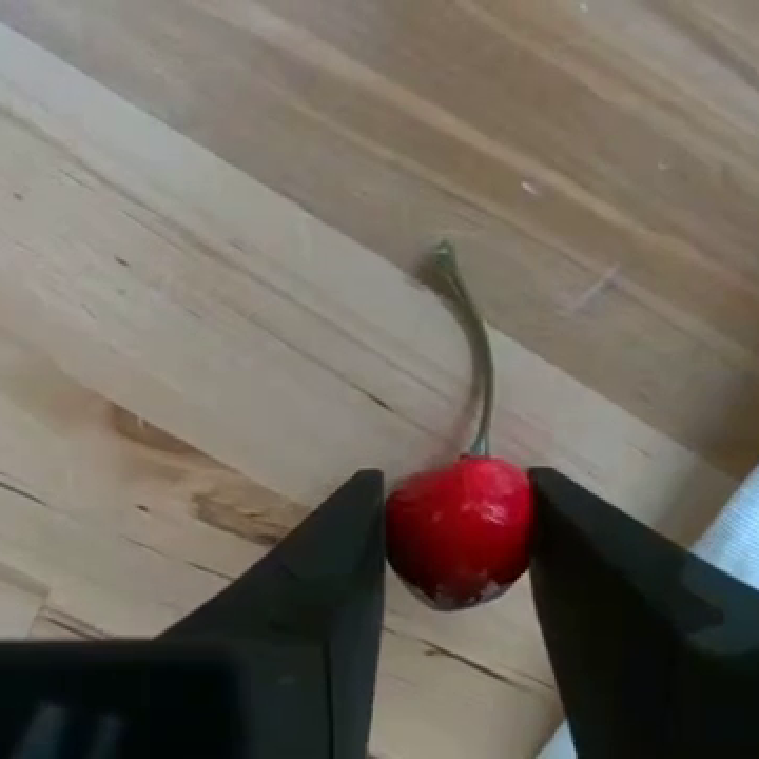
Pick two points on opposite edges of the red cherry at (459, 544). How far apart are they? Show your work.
True span ≈ 2.1 cm
Edge pixels: (459, 460), (459, 608)
Apparent span = 608 - 460 = 148 px
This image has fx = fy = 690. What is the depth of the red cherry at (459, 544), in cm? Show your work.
Depth = focal length × true span / apparent span = 690 × 2.1 / 148 = 9.8 cm
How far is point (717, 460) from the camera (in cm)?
10.7
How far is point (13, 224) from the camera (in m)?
0.101
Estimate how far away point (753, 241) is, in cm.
9.3
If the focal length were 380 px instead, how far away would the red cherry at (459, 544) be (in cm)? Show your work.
Depth = focal length × true span / apparent span = 380 × 2.1 / 148 = 5.4 cm
